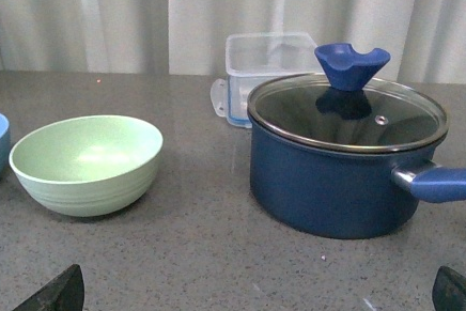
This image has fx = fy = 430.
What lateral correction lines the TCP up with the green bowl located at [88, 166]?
13.7 cm left
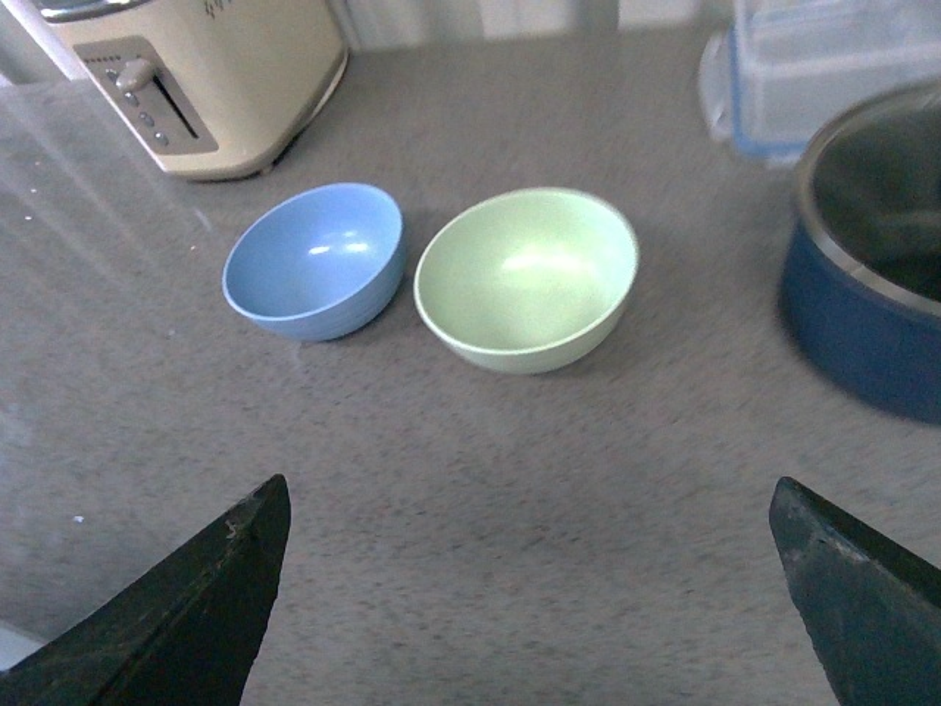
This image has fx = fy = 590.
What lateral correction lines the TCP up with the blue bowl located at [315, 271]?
12.9 cm left
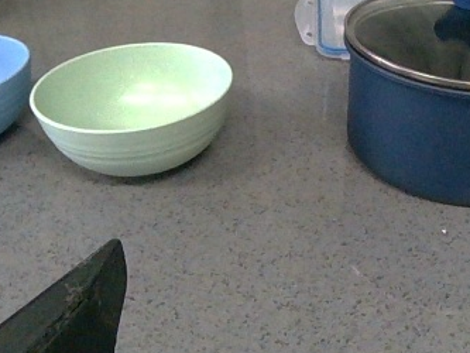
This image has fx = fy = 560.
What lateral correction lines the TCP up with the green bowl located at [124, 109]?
14.2 cm left
